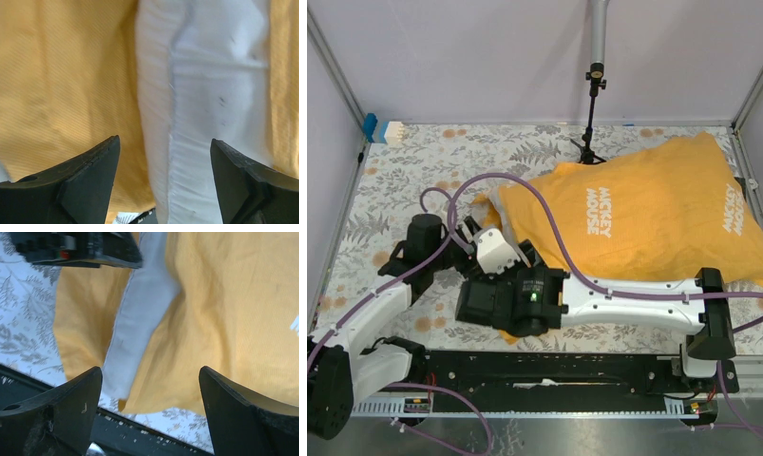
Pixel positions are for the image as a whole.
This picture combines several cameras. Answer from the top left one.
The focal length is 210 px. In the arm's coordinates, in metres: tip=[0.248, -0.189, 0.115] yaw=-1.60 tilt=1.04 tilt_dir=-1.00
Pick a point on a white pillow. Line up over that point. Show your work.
White pillow: at (215, 96)
Where the gripper would land: (80, 114)
Gap right in the picture: about 0.035 m
Gap up in the picture: about 0.031 m
Picture right, in the arm's axes = (cos(yaw), sin(yaw)) = (cos(-1.60), sin(-1.60)) = (-0.029, -1.000)
Picture up, in the arm's axes = (-sin(yaw), cos(yaw)) = (1.000, -0.029)
Move = gap right * picture right + gap up * picture up = 0.035 * (-0.029, -1.000) + 0.031 * (1.000, -0.029) = (0.030, -0.036) m
Target = tip + move = (0.248, -0.189) + (0.030, -0.036) = (0.278, -0.225) m
Length of the move = sqrt(0.030^2 + (-0.036)^2) = 0.047 m
Lined up before the move (within 0.02 m)? 0.047 >= 0.02, so no
